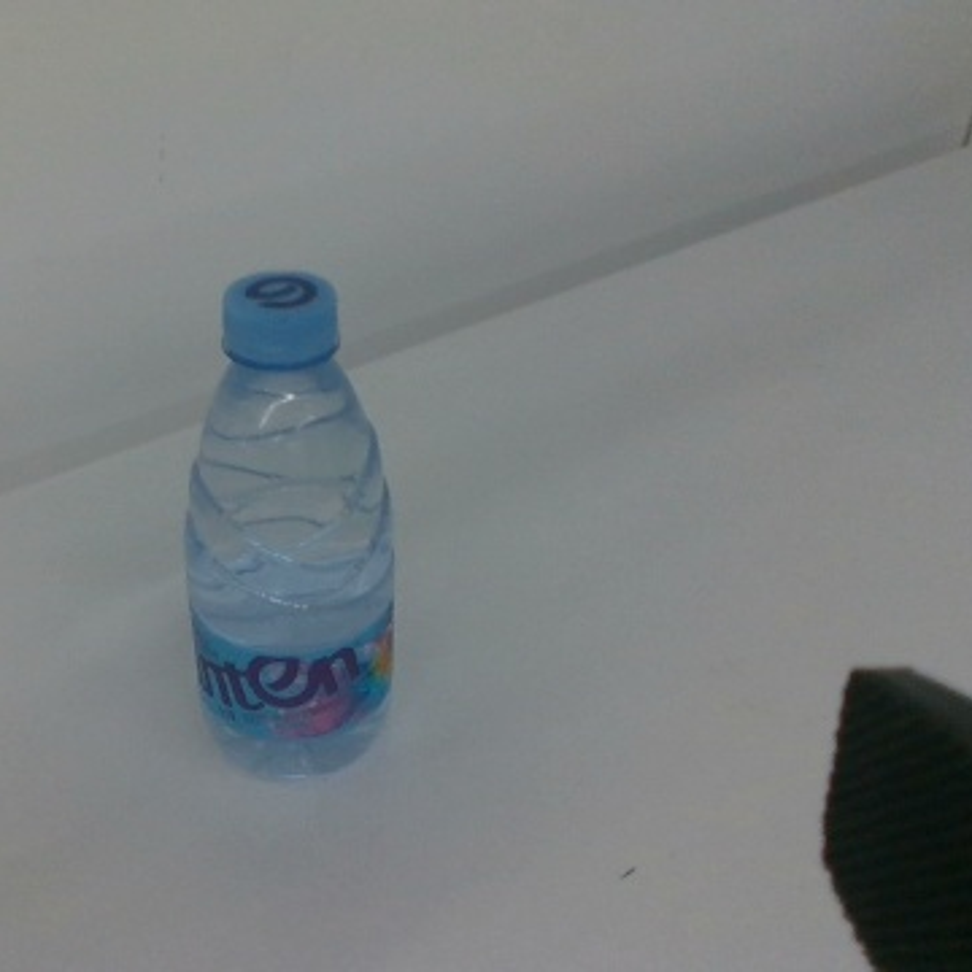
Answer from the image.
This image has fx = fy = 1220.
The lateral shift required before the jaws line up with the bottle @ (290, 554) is 7mm to the left.
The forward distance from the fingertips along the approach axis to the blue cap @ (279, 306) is 218mm.
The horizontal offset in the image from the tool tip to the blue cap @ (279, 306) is 9mm to the left.
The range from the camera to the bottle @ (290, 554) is 351mm.
